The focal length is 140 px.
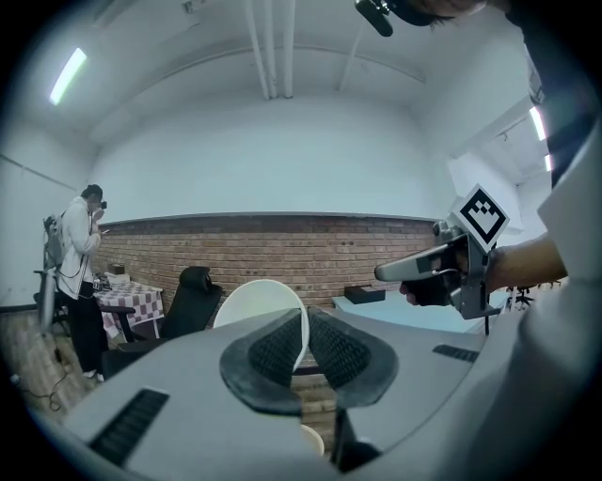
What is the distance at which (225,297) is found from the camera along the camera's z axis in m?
1.05

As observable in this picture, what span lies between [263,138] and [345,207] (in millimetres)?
940

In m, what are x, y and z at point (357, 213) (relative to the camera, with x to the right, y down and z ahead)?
(0.441, -0.196, 1.071)

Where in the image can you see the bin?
(311, 440)

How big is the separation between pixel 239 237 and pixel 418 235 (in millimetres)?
1717

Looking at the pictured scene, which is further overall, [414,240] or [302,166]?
[414,240]

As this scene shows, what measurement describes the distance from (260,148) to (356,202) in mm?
927

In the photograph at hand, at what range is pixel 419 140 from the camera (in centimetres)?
122.3

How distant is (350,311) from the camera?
2.638ft

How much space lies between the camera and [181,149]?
103.7cm

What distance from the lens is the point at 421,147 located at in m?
1.21

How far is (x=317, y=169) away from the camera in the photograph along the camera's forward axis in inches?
42.69

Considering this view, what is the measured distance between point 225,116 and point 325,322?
6.107ft

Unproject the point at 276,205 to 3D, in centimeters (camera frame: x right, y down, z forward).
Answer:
(-19.3, -24.8, 103.1)

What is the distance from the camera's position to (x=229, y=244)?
1.11 m

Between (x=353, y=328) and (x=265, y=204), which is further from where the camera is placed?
(x=265, y=204)

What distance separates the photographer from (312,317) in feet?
0.33
